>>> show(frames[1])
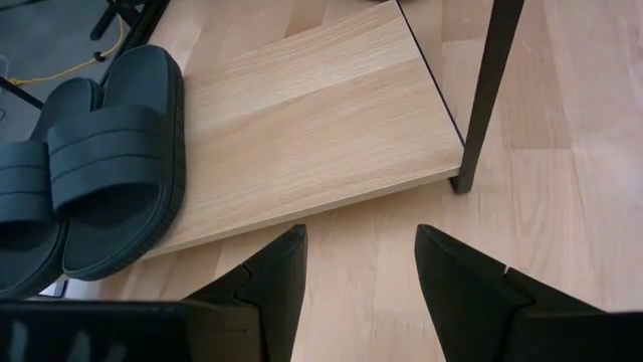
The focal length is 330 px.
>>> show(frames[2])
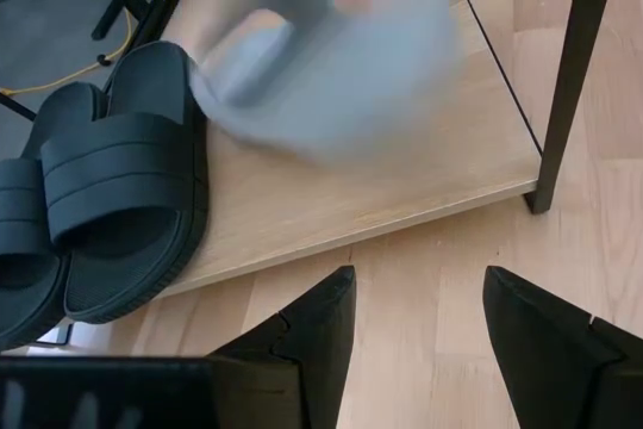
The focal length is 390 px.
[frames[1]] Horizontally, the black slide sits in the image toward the left.
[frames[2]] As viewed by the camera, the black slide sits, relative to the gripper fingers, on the left.
